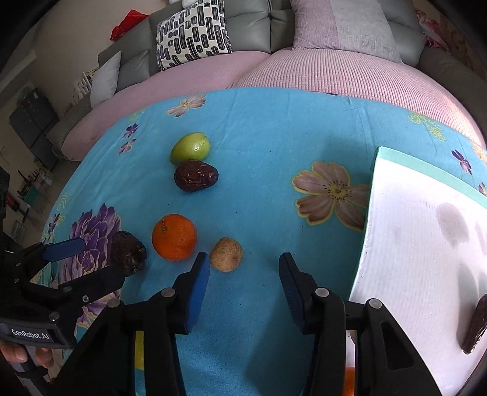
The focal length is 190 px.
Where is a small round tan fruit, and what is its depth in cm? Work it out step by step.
Pixel: (225, 256)
Endpoints: (216, 269), (236, 241)
Size in pixels = √((236 − 216)² + (269 − 241)²) = 34 px
True size ≈ 2.4 cm
Distance = focal length × true size / size in pixels = 190 × 2.4 / 34 = 13.4 cm
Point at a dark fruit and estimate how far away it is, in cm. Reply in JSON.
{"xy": [193, 175], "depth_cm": 17.2}
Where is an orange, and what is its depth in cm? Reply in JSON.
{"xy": [175, 237], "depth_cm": 13.3}
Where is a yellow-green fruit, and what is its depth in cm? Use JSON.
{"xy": [195, 146], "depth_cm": 19.4}
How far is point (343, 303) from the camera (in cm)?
7.0
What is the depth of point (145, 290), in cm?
14.0
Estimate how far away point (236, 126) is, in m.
0.23
